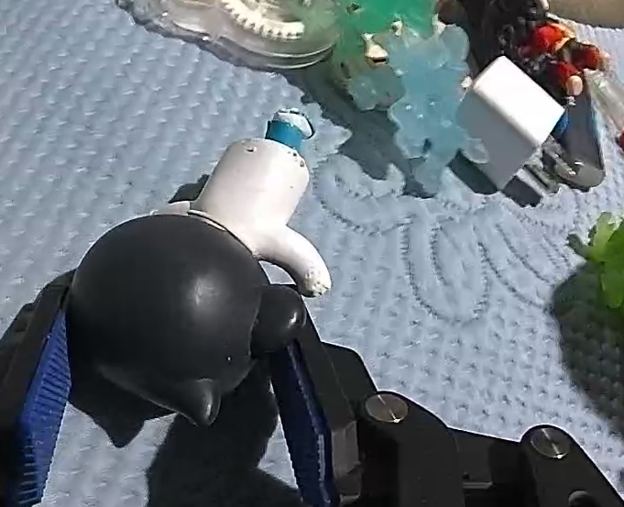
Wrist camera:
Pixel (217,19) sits 16.5 centimeters from the camera.
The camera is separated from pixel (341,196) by 15.8 centimeters.
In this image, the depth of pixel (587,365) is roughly 15.8 centimeters.
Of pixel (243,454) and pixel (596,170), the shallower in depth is pixel (243,454).
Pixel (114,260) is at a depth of 9.9 centimeters.
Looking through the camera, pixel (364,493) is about 7.8 centimeters away.
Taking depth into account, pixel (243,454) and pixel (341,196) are 7.5 centimeters apart.
